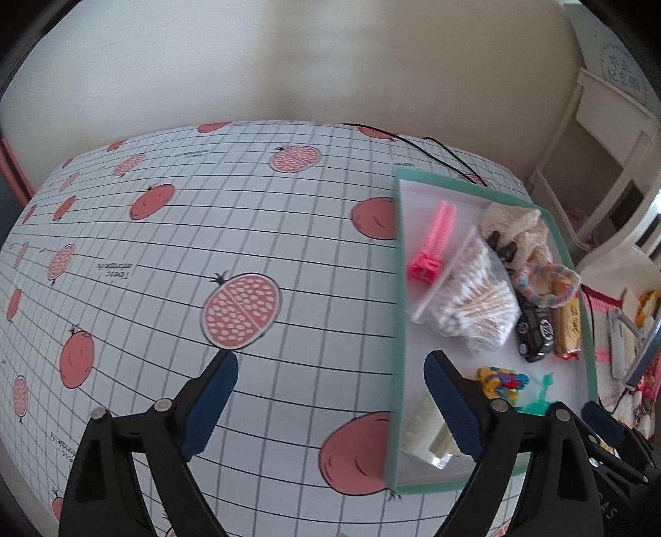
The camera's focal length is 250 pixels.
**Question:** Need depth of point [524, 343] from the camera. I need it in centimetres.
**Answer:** Looks like 16.4 centimetres.

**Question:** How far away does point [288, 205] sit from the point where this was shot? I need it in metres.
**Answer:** I'd say 0.239 metres.

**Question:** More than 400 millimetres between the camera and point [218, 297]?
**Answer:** no

